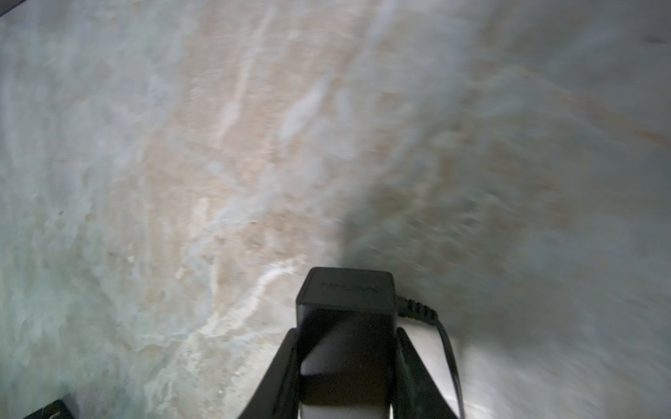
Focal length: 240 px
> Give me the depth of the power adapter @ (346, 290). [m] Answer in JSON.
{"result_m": 0.084}
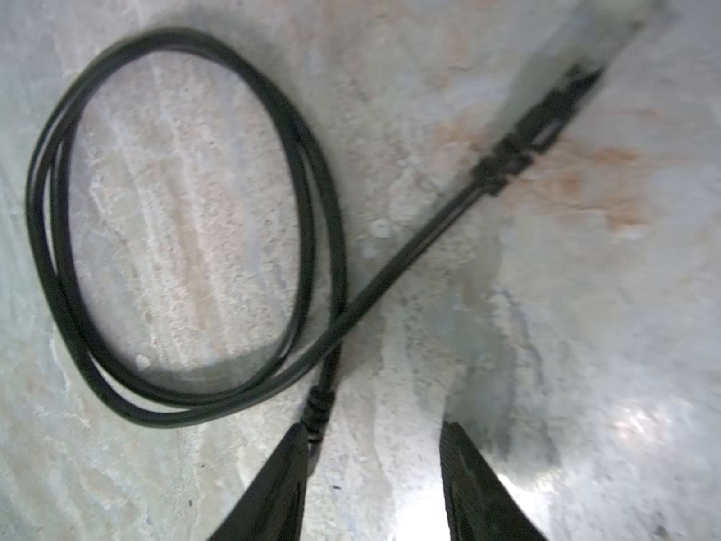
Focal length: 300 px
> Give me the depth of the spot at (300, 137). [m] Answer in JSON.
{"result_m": 0.098}
